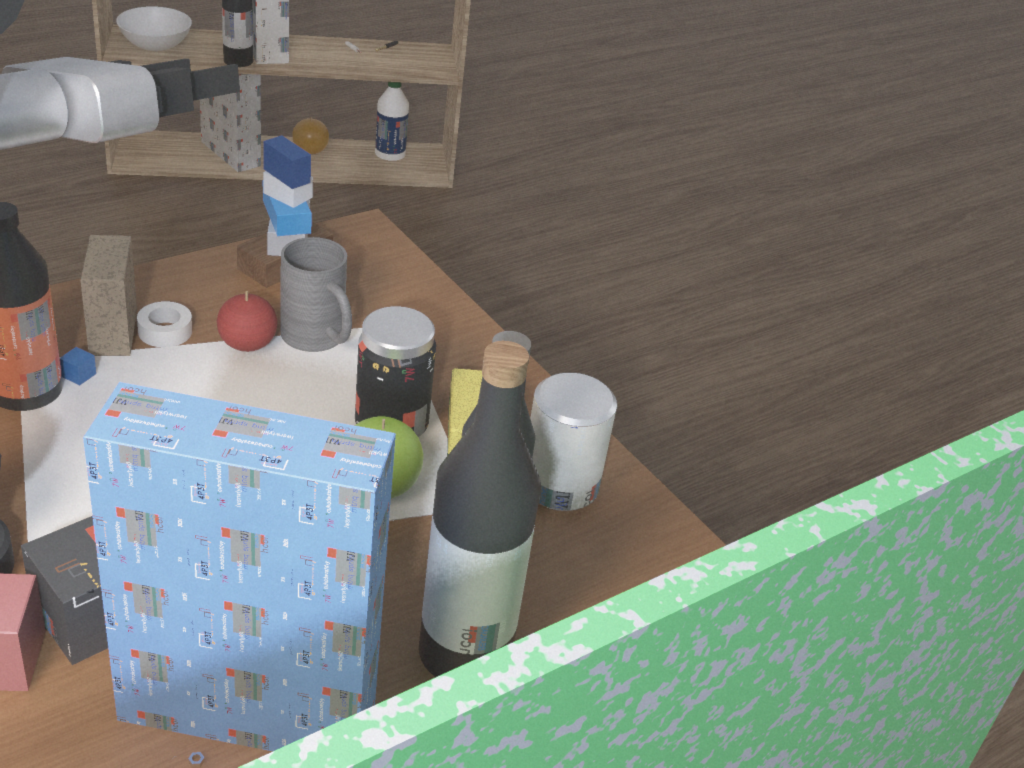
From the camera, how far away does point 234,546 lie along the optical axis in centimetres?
81.7

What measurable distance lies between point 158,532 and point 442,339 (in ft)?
1.92

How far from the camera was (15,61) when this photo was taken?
10.045 ft

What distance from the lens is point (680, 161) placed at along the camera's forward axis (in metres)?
3.05

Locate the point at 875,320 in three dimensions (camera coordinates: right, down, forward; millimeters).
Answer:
(738, -129, 2603)

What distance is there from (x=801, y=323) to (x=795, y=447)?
15.60 inches

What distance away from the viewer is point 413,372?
1170 mm

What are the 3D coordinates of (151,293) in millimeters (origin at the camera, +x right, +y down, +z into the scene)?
(-386, -97, 1372)

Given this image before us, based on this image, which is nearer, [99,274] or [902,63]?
[99,274]

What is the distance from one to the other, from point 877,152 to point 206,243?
66.36 inches

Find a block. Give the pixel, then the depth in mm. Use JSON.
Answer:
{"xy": [287, 162], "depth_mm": 1344}

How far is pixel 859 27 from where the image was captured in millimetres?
3862

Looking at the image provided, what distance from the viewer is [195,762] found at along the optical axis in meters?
0.92

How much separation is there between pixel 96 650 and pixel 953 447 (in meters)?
0.66

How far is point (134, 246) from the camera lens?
250.7cm

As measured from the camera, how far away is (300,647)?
86.7 centimetres

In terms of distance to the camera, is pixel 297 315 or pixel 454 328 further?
pixel 454 328

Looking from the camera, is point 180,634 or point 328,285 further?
point 328,285
